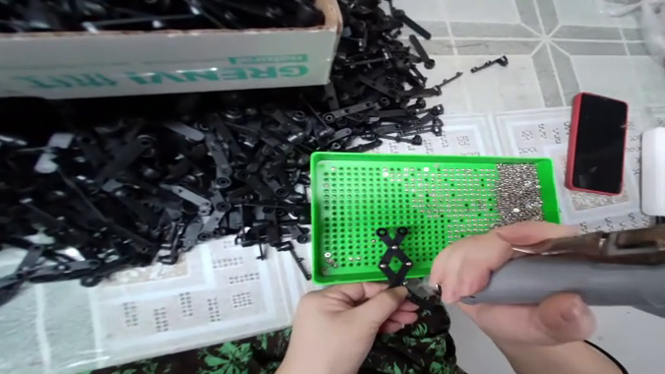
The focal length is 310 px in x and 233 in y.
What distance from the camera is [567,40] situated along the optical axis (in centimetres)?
34.6

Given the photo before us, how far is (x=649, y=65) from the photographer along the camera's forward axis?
34.0 centimetres

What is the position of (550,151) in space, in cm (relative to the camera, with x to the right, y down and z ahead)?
(25.7, -5.7, 31.8)

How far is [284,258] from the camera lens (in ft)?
0.971

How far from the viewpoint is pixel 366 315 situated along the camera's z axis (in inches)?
8.56

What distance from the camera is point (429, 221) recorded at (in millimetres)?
291

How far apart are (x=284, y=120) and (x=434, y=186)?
0.159 metres

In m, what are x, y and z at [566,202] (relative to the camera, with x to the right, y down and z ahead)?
(0.273, 0.023, 0.308)

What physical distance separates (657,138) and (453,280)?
1.277ft

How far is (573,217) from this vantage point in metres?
0.305

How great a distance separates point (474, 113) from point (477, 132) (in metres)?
0.029

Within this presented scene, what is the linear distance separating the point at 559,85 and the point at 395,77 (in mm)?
220

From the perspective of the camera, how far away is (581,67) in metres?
0.340

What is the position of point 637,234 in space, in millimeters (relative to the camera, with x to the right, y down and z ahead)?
(116, 24, 93)

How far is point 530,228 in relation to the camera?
13.1 centimetres

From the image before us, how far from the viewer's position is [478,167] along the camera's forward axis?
0.990ft

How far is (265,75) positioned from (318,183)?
14.1 centimetres
